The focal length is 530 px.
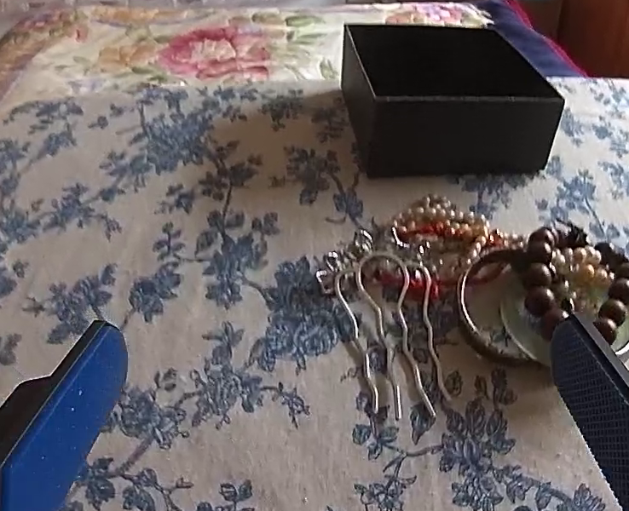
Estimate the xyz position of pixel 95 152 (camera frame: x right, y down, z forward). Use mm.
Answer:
(-155, -69, 342)

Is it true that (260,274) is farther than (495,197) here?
No

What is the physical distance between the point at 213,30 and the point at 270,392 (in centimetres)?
121.8

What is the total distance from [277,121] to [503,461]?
0.277 meters

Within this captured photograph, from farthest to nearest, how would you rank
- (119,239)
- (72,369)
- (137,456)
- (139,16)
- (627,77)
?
(627,77) → (139,16) → (119,239) → (137,456) → (72,369)

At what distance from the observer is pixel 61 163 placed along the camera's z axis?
0.331m

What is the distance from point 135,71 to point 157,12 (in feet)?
1.104

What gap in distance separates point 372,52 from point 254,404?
0.285 m

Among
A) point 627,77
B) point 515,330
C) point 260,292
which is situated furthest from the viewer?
point 627,77

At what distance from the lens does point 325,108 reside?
0.387m

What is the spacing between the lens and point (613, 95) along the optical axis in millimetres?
427

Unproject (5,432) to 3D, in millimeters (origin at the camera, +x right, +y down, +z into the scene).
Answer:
(-50, 31, 72)

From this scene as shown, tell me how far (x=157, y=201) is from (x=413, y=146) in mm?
159

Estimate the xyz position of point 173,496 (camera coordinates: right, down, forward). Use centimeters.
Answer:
(-5.4, 9.4, 18.1)

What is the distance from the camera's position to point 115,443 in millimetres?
195

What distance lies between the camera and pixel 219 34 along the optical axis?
1.216m

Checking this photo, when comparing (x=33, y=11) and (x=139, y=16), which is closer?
(x=139, y=16)

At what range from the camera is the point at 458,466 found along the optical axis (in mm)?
192

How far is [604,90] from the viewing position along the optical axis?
16.98 inches

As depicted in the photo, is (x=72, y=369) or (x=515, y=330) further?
(x=515, y=330)

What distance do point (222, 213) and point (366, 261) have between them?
91 mm

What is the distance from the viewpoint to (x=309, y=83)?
1.369 feet

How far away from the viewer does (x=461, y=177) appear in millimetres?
327
